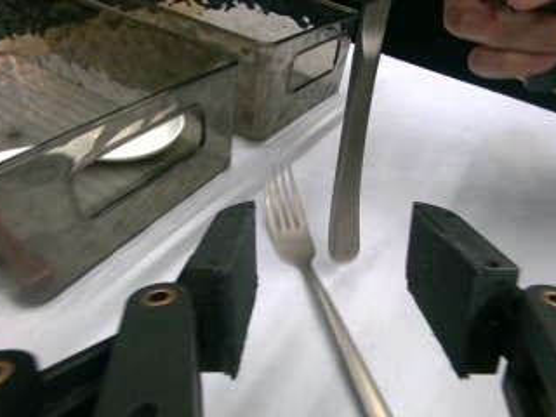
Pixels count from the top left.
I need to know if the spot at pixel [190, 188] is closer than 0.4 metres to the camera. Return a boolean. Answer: true
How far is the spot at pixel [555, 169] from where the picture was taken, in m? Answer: around 0.326 metres
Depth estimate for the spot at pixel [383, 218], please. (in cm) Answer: around 25.3 centimetres
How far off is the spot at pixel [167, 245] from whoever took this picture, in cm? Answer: around 21.3 centimetres
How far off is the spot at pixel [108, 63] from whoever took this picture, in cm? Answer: around 28.9 centimetres
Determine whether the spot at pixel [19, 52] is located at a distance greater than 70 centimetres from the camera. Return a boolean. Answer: false
